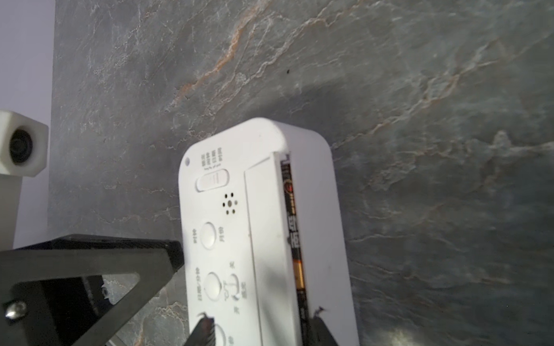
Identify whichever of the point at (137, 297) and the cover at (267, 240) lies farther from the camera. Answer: The point at (137, 297) lies farther out.
